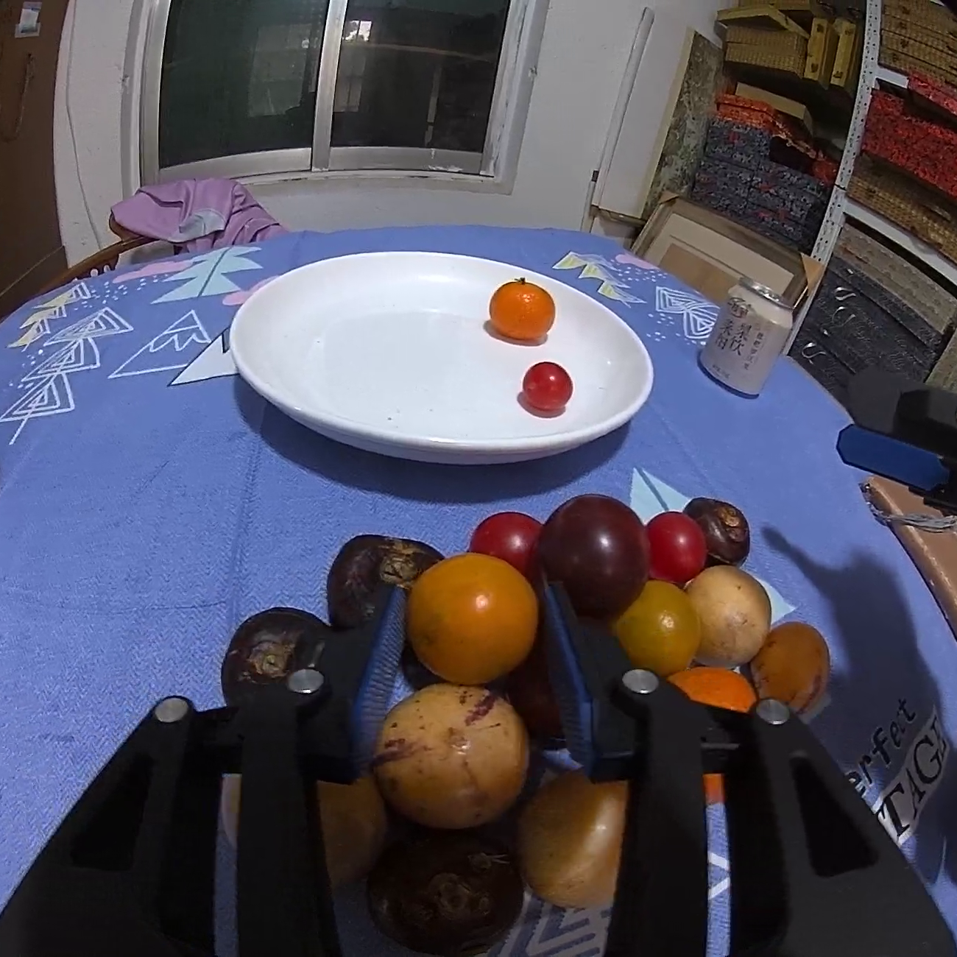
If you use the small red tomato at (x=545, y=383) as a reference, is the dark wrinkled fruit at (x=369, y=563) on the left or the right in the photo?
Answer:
left
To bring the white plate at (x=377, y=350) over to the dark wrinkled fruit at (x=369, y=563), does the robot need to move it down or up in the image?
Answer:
down
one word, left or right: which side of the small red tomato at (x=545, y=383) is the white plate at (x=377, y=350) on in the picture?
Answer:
left
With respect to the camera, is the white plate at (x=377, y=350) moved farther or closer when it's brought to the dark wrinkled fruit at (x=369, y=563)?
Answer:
closer
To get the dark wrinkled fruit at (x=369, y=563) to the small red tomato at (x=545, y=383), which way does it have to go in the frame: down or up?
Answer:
up
